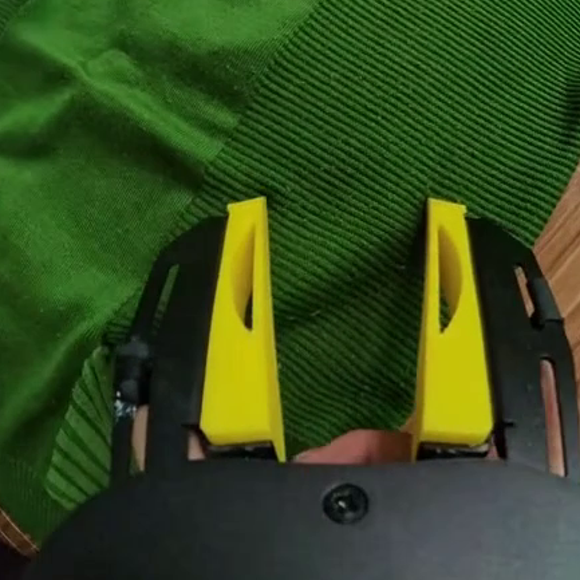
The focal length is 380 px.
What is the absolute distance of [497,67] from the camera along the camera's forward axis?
0.549ft

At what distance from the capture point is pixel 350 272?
0.196 meters

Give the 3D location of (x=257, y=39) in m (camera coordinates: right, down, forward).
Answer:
(-0.024, -0.142, 0.187)

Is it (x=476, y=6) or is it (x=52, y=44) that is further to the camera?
(x=52, y=44)

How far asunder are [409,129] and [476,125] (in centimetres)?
4.0

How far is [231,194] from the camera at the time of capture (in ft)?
0.656

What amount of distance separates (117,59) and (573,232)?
307mm

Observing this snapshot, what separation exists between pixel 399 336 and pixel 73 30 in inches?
11.88

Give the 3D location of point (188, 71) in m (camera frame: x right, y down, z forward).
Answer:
(-0.065, -0.125, 0.196)

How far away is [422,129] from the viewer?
0.180 meters

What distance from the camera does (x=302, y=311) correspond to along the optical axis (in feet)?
0.662

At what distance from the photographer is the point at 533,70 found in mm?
164

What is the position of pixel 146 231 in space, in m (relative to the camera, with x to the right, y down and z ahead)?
(-0.084, -0.032, 0.212)

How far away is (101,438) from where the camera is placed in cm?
22.4

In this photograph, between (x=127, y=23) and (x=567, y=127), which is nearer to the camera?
(x=567, y=127)

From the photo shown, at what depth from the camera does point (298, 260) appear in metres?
0.199

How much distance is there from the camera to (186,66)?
0.643ft

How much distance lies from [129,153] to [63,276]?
87 mm

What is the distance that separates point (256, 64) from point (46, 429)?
28.5 cm

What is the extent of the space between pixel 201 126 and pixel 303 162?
65mm
